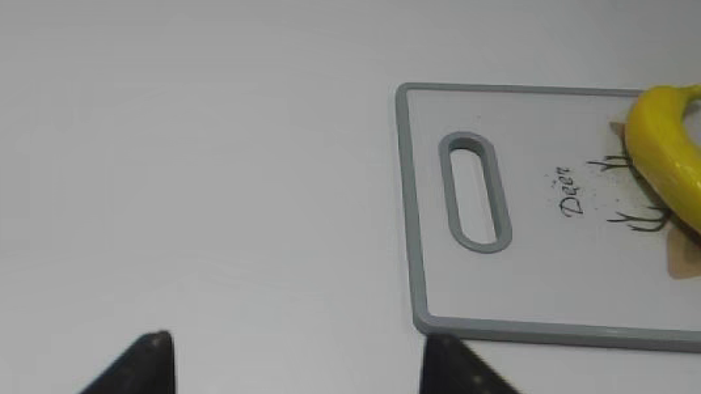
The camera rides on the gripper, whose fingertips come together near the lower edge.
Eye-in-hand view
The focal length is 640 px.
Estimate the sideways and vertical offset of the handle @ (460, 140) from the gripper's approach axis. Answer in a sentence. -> In the gripper's frame, pointing the fingers straight at the handle @ (460, 140) calls for a shift of 4.9 in to the right and 1.9 in down.
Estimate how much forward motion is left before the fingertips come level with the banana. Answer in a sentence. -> Looking down the gripper's axis, the fingertips are behind the banana by 12.3 in.
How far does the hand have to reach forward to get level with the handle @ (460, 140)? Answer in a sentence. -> The approach-axis offset between the TCP and the handle is 14.4 in.
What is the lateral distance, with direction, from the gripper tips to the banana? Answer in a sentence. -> The off-center distance of the banana from the gripper centerline is 9.7 in to the right.
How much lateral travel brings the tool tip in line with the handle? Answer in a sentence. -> Taken left-right from the claw, the handle is located 4.9 in to the right.
